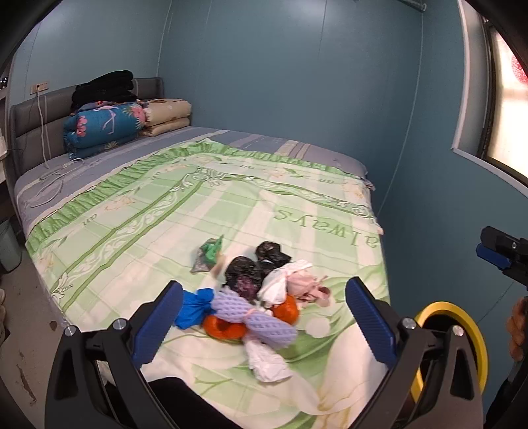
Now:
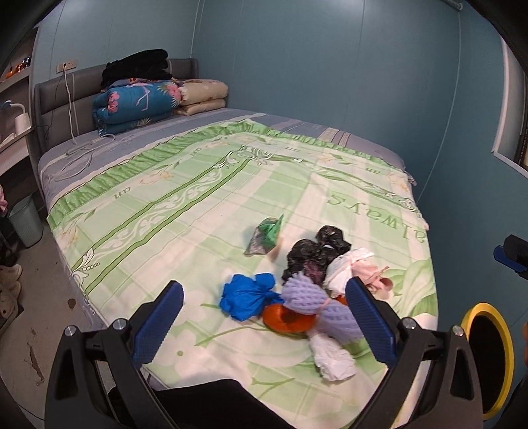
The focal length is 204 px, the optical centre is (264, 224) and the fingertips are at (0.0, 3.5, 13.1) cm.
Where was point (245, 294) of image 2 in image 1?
[186, 306]
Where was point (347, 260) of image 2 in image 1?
[281, 273]
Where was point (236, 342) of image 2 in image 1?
[180, 347]
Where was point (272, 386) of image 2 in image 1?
[212, 385]
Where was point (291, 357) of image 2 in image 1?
[228, 360]
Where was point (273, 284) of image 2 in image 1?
[212, 298]
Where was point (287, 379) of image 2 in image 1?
[226, 380]
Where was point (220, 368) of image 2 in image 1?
[170, 369]
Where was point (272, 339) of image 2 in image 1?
[212, 345]
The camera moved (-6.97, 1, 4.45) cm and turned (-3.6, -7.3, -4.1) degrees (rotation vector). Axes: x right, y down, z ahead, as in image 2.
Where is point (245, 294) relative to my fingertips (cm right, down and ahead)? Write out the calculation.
Same point in image 1: (186, 306)
Lens distortion: too large to triangulate
Estimated depth: about 26.8 cm
Right of the camera: about -2.6 cm
Down from the camera: about 9.7 cm
Offset = (right, down, depth) - fingertips = (-2.6, 9.7, 26.8) - (0.0, 3.5, 13.1) = (-2.6, 6.2, 13.7) cm
Between the fingers? no
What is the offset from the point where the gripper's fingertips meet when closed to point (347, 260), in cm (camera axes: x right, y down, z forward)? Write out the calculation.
Same point in image 1: (281, 273)
Lens distortion: too large to triangulate
Estimated depth: about 32.6 cm
Right of the camera: about 14.4 cm
Down from the camera: about 6.3 cm
Offset = (right, down, depth) - fingertips = (14.4, 6.3, 32.6) - (0.0, 3.5, 13.1) = (14.4, 2.8, 19.5) cm
Between the fingers? no
